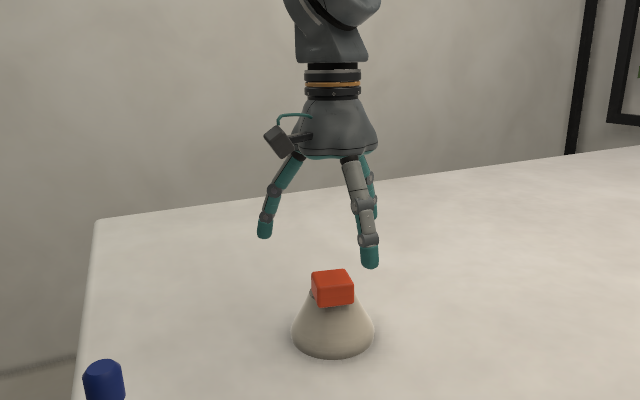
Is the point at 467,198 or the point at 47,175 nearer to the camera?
the point at 467,198

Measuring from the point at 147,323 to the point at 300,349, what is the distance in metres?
0.219

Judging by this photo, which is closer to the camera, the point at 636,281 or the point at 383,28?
the point at 636,281

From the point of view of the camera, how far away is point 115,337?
57.2 centimetres

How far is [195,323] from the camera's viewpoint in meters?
0.599

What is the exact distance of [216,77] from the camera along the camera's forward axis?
5.382ft

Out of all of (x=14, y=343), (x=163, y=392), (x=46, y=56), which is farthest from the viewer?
(x=14, y=343)

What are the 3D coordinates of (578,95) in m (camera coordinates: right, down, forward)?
(1.369, -0.554, 2.374)

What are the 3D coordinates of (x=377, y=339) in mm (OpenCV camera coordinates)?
(71, 173, 556)

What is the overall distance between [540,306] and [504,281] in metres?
0.078

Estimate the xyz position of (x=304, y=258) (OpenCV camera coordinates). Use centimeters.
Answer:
(-2.7, 10.3, 79.1)

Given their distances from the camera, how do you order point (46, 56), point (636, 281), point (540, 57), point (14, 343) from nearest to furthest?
point (636, 281) < point (46, 56) < point (14, 343) < point (540, 57)

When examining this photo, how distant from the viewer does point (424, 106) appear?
2.038 metres

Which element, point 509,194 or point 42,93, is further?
point 42,93

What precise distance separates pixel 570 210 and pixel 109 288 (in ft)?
3.128

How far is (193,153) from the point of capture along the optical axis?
1678mm

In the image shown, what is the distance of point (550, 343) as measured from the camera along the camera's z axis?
21.33 inches

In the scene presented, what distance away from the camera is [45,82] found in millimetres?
1434

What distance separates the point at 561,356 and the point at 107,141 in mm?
1497

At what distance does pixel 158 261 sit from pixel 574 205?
919 millimetres

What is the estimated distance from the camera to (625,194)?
1120 millimetres

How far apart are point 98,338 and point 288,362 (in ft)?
0.825

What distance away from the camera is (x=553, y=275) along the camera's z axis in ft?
2.332
